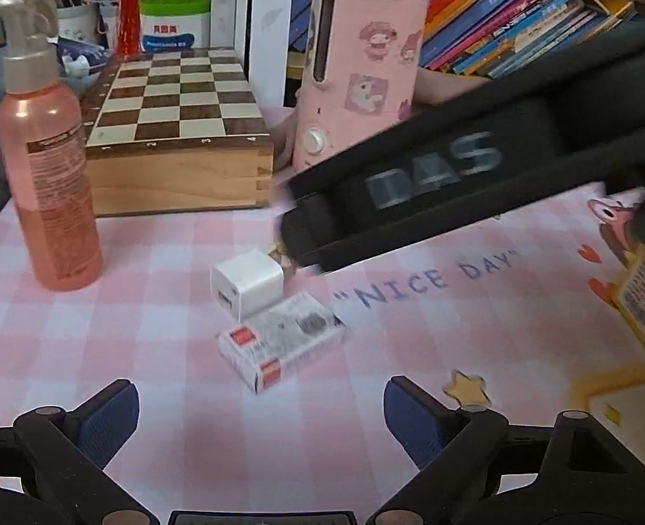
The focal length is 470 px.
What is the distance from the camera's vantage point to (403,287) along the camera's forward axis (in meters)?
0.284

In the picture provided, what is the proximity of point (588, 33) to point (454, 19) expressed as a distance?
0.226 m

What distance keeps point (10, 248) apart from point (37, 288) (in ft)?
0.164

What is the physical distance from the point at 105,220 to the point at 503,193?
0.287 meters

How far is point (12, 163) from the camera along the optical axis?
0.183 m

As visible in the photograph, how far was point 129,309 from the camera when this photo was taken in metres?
0.235

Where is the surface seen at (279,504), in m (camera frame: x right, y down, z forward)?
(-0.015, 0.096, 0.168)

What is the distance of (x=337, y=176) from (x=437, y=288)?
0.729 ft

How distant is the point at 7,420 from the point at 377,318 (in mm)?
200

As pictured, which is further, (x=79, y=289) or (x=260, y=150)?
(x=260, y=150)

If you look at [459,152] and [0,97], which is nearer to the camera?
[459,152]

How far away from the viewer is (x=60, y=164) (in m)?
0.194

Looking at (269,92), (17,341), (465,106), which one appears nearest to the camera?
(465,106)

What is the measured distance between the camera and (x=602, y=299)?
309mm

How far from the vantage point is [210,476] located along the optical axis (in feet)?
0.565

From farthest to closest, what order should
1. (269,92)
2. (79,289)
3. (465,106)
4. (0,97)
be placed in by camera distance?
1. (269,92)
2. (0,97)
3. (79,289)
4. (465,106)

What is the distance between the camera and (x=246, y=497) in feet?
0.550

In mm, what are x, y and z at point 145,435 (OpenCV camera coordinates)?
(-75, 75, 181)

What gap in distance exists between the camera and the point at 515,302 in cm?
29.0

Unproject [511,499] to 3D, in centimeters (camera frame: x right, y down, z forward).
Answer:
(3.1, 3.7, 6.3)

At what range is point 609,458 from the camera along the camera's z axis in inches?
2.94

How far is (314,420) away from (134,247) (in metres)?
0.158
